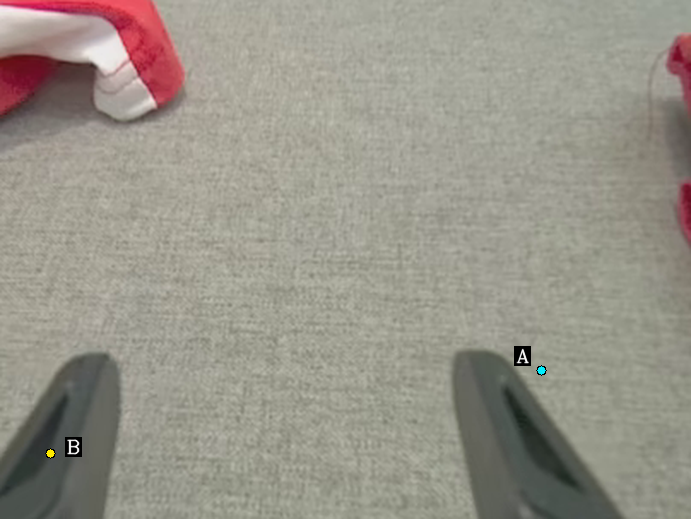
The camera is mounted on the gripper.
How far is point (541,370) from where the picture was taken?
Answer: Its depth is about 16.9 centimetres.
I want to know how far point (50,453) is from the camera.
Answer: Approximately 8.2 centimetres.
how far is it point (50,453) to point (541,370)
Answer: I'd say 11.1 centimetres.
